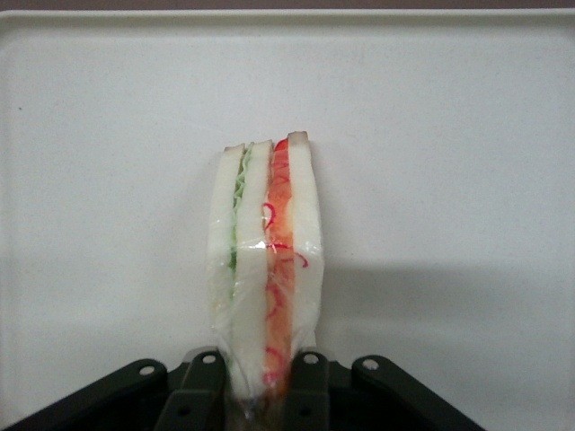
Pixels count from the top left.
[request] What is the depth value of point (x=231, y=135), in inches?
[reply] Maybe 8.2in.
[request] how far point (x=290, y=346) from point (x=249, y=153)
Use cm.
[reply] 10.1cm
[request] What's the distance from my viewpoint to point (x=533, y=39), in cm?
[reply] About 20.0cm.
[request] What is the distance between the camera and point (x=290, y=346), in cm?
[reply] Close to 12.1cm.
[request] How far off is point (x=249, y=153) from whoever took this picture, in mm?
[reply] Close to 180mm.
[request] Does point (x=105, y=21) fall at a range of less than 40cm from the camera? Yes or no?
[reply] yes
